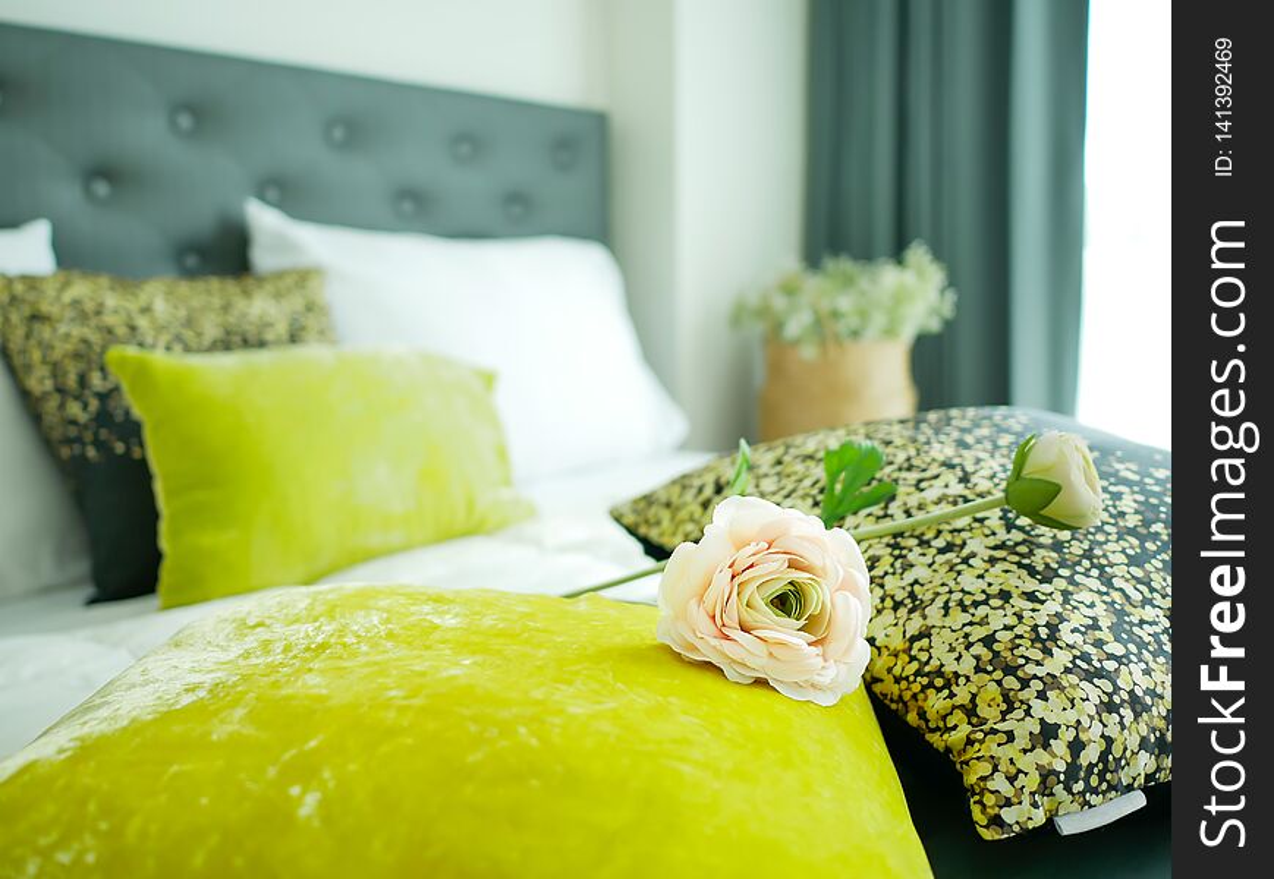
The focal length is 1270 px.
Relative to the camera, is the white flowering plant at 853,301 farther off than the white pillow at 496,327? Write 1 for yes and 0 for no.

1

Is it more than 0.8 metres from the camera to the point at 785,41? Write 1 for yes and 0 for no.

1

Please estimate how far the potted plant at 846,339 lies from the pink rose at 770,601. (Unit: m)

approx. 1.02 metres

